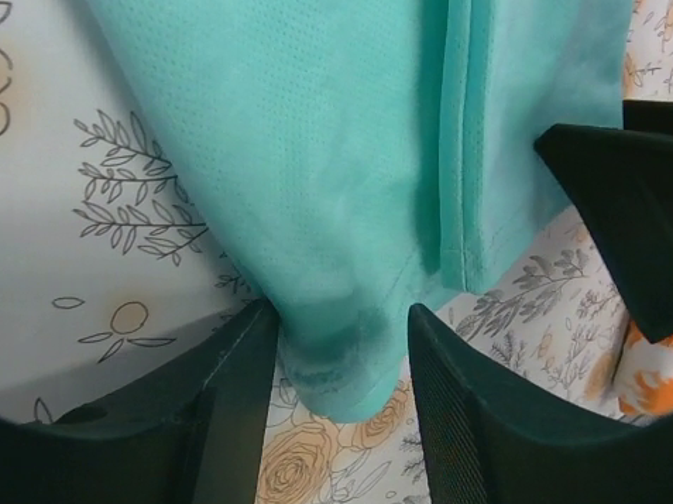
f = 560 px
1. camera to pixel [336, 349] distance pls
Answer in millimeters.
163 mm
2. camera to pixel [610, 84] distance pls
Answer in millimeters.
217 mm
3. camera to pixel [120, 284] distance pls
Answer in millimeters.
121 mm
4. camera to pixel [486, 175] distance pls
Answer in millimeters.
170 mm
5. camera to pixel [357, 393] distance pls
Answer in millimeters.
169 mm
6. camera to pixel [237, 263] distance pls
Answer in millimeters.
135 mm
